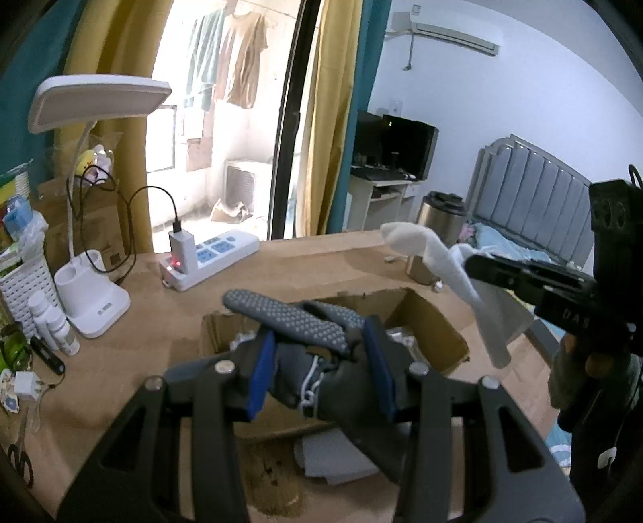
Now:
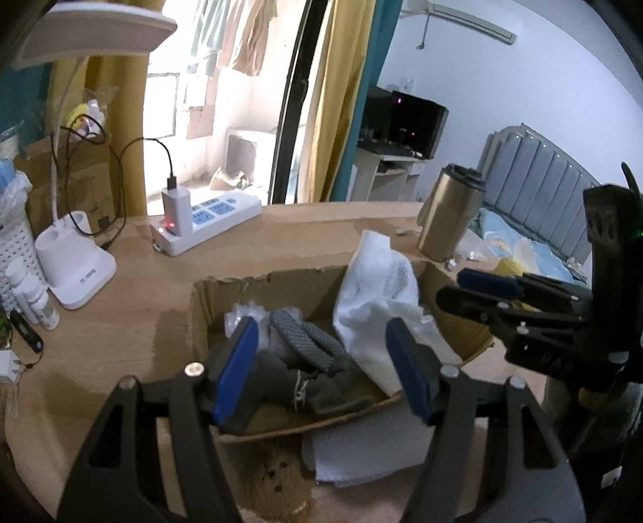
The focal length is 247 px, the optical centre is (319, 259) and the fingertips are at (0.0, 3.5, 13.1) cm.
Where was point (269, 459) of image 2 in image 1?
[266, 458]
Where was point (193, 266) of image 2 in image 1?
[200, 300]
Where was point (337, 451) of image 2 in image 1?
[324, 451]
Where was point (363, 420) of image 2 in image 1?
[347, 424]
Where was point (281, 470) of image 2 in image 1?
[277, 468]
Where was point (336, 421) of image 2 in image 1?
[323, 426]
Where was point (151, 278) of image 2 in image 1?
[162, 311]
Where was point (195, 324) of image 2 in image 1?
[205, 350]
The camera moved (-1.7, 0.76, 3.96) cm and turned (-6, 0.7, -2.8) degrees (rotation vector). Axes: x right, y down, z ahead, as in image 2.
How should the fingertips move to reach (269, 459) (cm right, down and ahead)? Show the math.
In image 1: (266, 458)
Lens distortion: too large to triangulate
Depth ≈ 12.1 cm
Right of the camera ≈ -3.4 cm
Down from the camera ≈ 13.2 cm
From the fingertips = (right, down, depth) - fingertips = (-3.4, 13.2, 12.1) - (0.0, 3.5, 13.1) = (-3.4, 9.7, -1.0) cm
Between the fingers? no
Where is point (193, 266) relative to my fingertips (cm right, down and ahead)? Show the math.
In image 1: (200, 300)
Lens distortion: small
With the camera's turn undone = (200, 300) rotated by (6, -0.7, 2.8) degrees = (196, 268)
Shift in x = 196 - 193 = 3 px, too small to triangulate
Depth ≈ 29.0 cm
Right of the camera ≈ -16.3 cm
Down from the camera ≈ 0.9 cm
From the fingertips = (right, down, depth) - fingertips = (-16.3, 0.9, 29.0) - (0.0, 3.5, 13.1) = (-16.3, -2.6, 15.9) cm
Between the fingers? no
